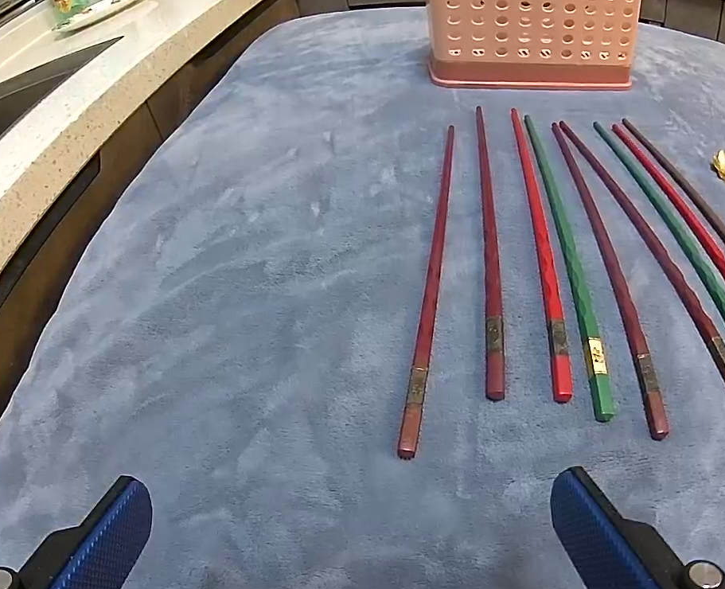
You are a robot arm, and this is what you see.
Question: Is the spot at pixel (449, 525) or the spot at pixel (599, 345) the nearer one? Answer in JSON.
Answer: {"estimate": "spot at pixel (449, 525)"}

Question: How far does the camera sit from the spot at pixel (375, 18), in centimeters? Answer in JSON.
Answer: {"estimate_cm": 53.8}

Question: Does the spot at pixel (183, 540) or the spot at pixel (704, 227) sit farther from the camera? Answer in JSON.
Answer: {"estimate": "spot at pixel (704, 227)"}

Question: Tell me the distance from the viewpoint to the spot at pixel (192, 207). In centimeters, please. Answer in JSON.
Answer: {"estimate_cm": 31.6}

Question: What distance separates the spot at pixel (239, 151) from the camera, in centimeters? Answer in JSON.
Answer: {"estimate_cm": 35.5}

Question: Between the spot at pixel (599, 345) and the spot at pixel (704, 227), what's the distance, in centimeters? Answer in JSON.
Answer: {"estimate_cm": 13.5}

Question: Based on this photo, what's the distance between the spot at pixel (192, 207) and the spot at pixel (375, 18), in centimeters? Answer in JSON.
Answer: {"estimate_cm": 38.2}

